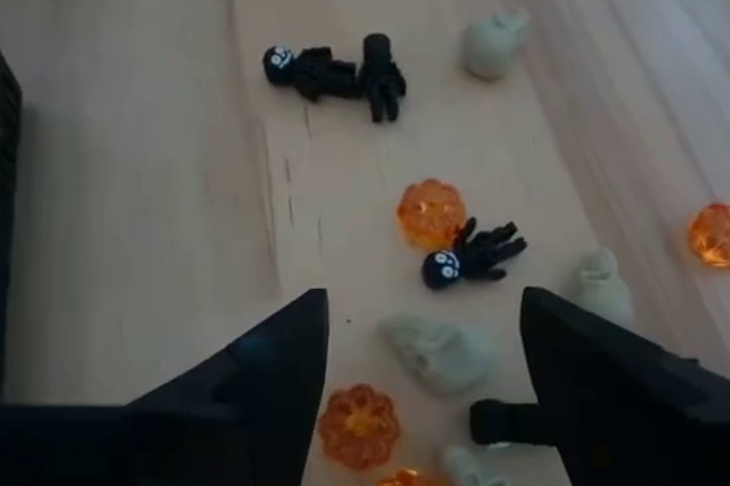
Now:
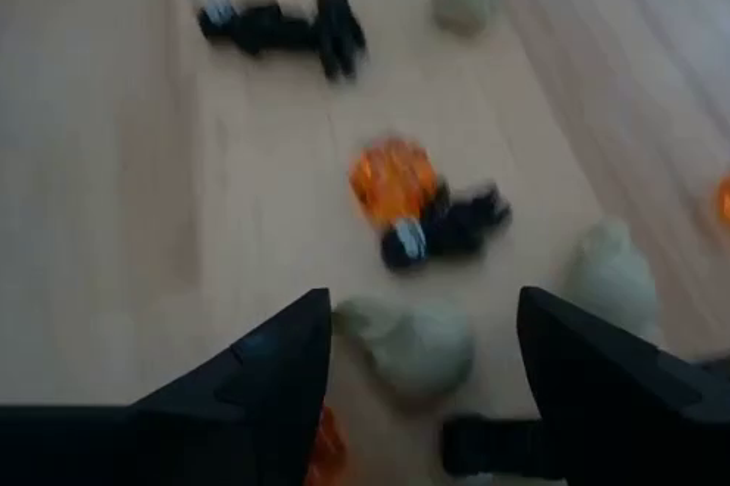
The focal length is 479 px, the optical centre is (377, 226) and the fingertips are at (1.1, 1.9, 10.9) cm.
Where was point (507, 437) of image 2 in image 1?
[517, 414]
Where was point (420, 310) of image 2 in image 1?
[453, 323]
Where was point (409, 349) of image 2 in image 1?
[444, 354]
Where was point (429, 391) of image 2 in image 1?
[460, 384]
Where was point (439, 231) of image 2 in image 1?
[468, 258]
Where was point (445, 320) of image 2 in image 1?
[472, 331]
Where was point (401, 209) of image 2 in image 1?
[437, 239]
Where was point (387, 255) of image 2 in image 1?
[427, 278]
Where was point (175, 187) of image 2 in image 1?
[253, 215]
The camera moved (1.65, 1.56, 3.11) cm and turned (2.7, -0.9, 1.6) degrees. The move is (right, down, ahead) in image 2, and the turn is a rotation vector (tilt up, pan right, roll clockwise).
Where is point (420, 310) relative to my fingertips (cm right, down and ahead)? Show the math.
Match in image 1: (453, 323)
Lens distortion: small
With the camera's turn undone = (453, 323) rotated by (-2.7, 0.9, -1.6) degrees = (465, 345)
Parallax in x = 465 − 420 = 45 px
Pixels from centre = 465 − 377 = 88 px
Depth = (focal length × move right − pixels from centre × move ahead) ÷ parallax = (479 × 1.65 − 88 × 3.11) ÷ 45 = (790.35 − 273.68) ÷ 45 = 516.67 ÷ 45 = 11.5 cm
Right of the camera = (x − centre x) × depth ÷ focal length = (420 − 377) × 11.5 ÷ 479 = 1.0 cm
Down from the camera = (y − centre y) × depth ÷ focal length = (310 − 226) × 11.5 ÷ 479 = 2.0 cm
From the fingertips = (right, down, depth) − fingertips = (1.0, 2.0, 11.5) − (1.1, 1.9, 10.9) = (-0.1, 0.1, 0.6) cm
Between the fingers? yes
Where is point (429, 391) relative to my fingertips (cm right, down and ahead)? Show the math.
Match in image 1: (460, 384)
Lens distortion: small
With the camera's turn undone = (460, 384) rotated by (-2.7, 0.9, -1.6) degrees = (474, 407)
Parallax in x = 474 − 429 = 45 px
Pixels from centre = 474 − 377 = 97 px
Depth = (focal length × move right − pixels from centre × move ahead) ÷ parallax = (479 × 1.65 − 97 × 3.11) ÷ 45 = (790.35 − 301.67) ÷ 45 = 488.68 ÷ 45 = 10.9 cm
Right of the camera = (x − centre x) × depth ÷ focal length = (429 − 377) × 10.9 ÷ 479 = 1.2 cm
Down from the camera = (y − centre y) × depth ÷ focal length = (391 − 226) × 10.9 ÷ 479 = 3.8 cm
From the fingertips = (right, down, depth) − fingertips = (1.2, 3.8, 10.9) − (1.1, 1.9, 10.9) = (0.1, 1.9, 0.0) cm
Between the fingers? maybe
